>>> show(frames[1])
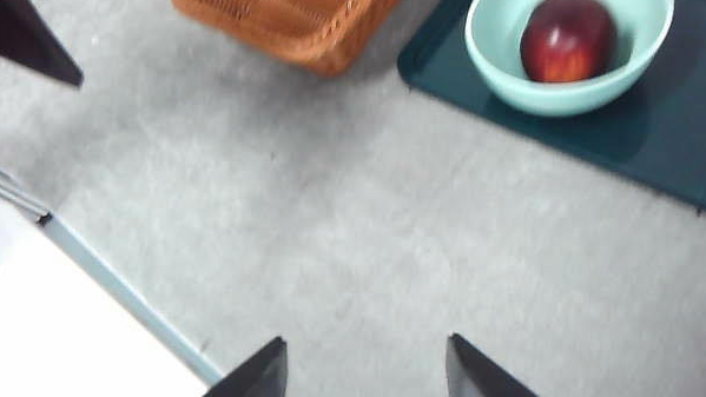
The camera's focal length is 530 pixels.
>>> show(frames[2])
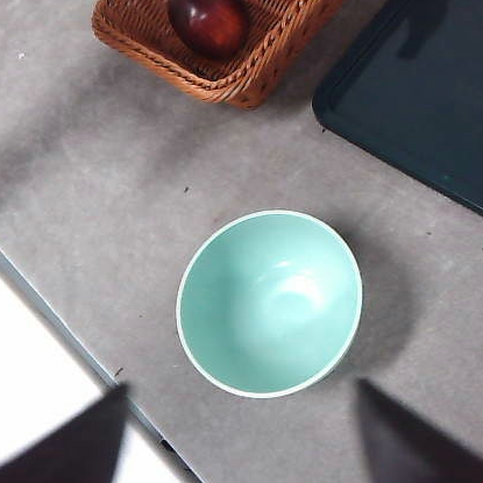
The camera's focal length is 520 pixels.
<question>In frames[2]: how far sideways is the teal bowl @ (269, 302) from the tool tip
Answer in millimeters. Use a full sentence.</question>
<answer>The lateral offset of the teal bowl @ (269, 302) from the gripper fingertips is 21 mm right.</answer>
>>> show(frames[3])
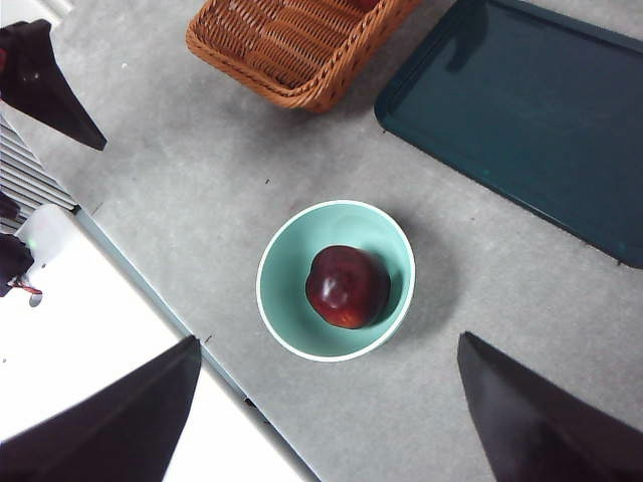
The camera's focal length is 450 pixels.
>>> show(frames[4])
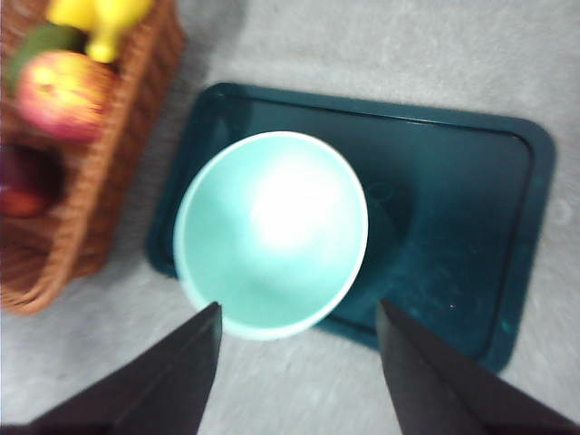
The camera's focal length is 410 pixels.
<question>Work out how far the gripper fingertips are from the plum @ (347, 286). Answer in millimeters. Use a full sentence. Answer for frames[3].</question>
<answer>The gap between the jaw tips and the plum @ (347, 286) is about 192 mm.</answer>
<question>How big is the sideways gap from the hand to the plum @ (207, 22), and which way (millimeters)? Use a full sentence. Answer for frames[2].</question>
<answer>The left-right offset of the plum @ (207, 22) with respect to the end effector is 26 mm left.</answer>
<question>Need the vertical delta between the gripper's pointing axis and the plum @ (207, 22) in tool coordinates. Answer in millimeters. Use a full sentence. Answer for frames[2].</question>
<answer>In end-effector coordinates, the vertical delta from the gripper's pointing axis to the plum @ (207, 22) is 105 mm up.</answer>
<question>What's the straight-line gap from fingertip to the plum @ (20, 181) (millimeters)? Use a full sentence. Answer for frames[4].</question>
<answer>The Euclidean distance from the gripper fingertips to the plum @ (20, 181) is 301 mm.</answer>
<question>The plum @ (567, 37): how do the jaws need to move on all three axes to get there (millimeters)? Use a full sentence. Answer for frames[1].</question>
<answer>To land the fingertips on the plum @ (567, 37), translate the gripper 124 mm right, 61 mm up and 241 mm forward.</answer>
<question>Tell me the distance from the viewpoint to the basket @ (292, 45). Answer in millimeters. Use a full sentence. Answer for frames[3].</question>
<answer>Along the camera's viewing axis, the basket @ (292, 45) is 478 mm out.</answer>
